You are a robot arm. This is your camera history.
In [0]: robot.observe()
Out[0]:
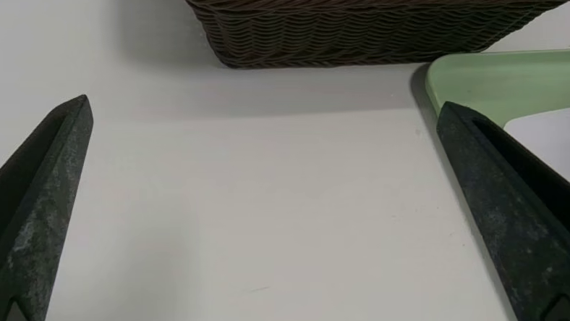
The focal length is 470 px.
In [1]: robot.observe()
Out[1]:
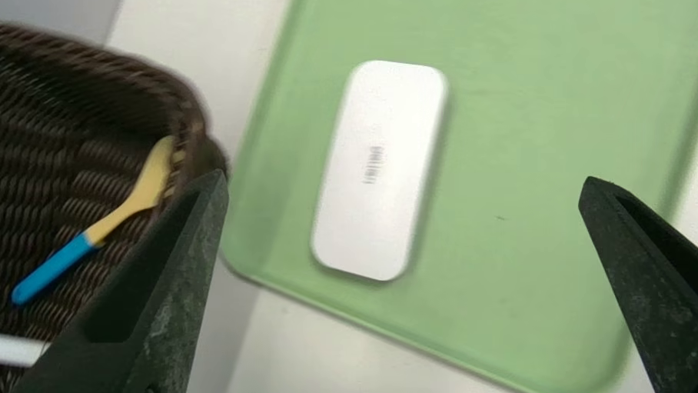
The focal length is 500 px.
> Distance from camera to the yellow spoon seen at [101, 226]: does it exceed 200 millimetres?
yep
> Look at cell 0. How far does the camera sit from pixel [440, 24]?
344 millimetres
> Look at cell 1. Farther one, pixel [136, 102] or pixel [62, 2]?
pixel [62, 2]
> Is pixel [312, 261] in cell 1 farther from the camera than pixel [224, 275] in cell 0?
yep
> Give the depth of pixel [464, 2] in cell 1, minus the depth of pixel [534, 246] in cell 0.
229 millimetres
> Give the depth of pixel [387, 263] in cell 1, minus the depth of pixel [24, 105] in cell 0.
-46 millimetres
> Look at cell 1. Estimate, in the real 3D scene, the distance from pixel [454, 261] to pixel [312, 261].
94 millimetres
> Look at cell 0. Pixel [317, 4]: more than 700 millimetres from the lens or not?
nope
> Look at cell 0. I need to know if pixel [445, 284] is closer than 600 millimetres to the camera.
yep
